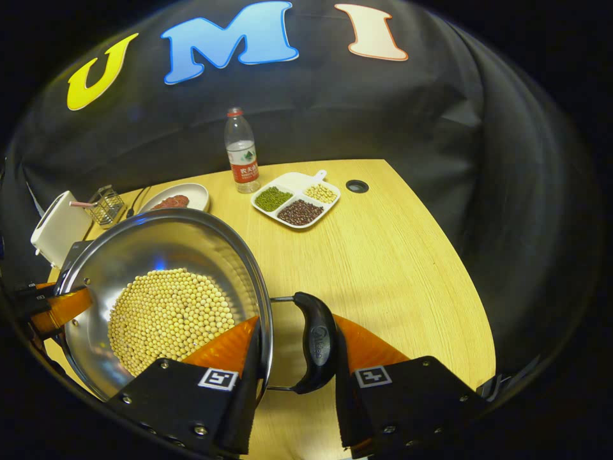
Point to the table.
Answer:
(393,255)

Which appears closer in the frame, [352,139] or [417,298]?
[417,298]

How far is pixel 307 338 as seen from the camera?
103 mm

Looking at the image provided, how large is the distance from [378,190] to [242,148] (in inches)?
12.68

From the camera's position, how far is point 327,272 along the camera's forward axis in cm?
31.1

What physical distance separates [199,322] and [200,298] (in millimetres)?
30

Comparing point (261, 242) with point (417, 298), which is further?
point (261, 242)

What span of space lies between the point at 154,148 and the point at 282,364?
2.191 ft

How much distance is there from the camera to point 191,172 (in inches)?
21.00

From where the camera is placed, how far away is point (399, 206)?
1.376 feet

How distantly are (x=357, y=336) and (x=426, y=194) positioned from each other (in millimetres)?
683

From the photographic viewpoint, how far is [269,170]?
21.29 inches

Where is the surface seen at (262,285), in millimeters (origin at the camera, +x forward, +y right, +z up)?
(124, -27, -40)

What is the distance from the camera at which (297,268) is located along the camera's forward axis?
32.0 centimetres

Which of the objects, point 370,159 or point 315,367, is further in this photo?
point 370,159

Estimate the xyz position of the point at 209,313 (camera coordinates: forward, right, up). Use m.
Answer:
(0.172, -0.095, -0.094)

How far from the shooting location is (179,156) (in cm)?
48.5

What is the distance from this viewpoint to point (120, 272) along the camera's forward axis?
0.570 ft
